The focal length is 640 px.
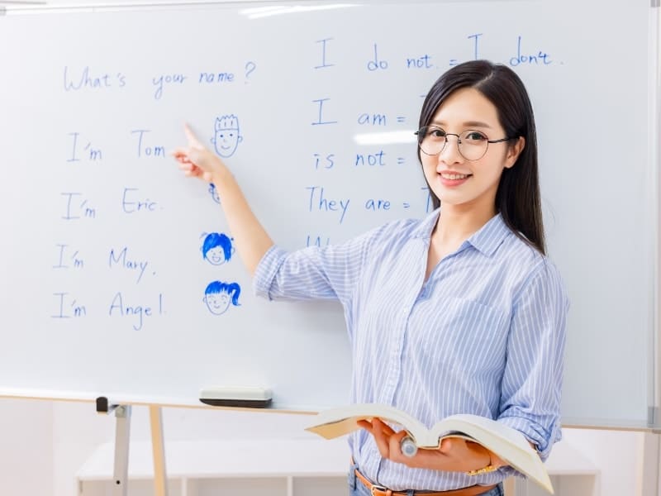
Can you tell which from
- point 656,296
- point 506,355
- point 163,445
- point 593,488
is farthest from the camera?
point 593,488

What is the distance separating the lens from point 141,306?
54.1 inches

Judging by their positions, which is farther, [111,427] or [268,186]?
[111,427]

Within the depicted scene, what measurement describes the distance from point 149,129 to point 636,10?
3.26ft

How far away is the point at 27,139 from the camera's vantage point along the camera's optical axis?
1.41m

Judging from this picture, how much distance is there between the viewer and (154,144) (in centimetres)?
137

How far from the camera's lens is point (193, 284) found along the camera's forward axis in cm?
136

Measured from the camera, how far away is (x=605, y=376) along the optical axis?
1.24m

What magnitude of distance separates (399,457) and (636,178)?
701mm

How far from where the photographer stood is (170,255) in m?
1.37

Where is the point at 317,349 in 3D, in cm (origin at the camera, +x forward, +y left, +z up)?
(133, 3, -21)

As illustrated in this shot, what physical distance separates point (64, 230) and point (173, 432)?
1046 mm

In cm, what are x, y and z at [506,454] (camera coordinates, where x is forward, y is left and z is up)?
(85, -23, -27)

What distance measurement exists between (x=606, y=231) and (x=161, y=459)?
1111mm

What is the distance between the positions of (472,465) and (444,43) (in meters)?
0.79

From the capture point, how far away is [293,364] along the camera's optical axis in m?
1.34

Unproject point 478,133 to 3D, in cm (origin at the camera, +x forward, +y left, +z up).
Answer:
(106, -24, 19)

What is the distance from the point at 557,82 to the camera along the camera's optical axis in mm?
1233

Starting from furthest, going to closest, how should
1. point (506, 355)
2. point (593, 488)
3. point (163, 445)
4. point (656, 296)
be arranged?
1. point (593, 488)
2. point (163, 445)
3. point (656, 296)
4. point (506, 355)

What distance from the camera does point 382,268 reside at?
46.3 inches

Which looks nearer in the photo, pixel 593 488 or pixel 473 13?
pixel 473 13

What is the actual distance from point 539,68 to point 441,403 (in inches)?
26.3

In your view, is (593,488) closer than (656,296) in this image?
No
